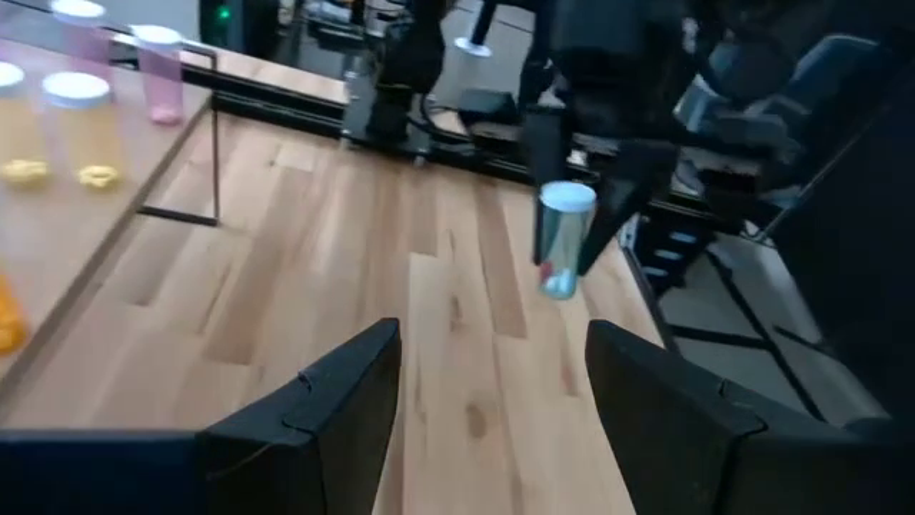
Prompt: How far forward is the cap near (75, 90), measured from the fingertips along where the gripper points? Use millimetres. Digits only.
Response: 153

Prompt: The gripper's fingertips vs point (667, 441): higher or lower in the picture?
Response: higher

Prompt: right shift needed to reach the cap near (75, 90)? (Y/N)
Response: N

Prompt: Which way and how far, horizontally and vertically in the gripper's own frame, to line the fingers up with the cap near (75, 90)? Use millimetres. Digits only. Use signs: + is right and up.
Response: [-208, 57]

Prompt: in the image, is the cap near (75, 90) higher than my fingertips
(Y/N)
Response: Y

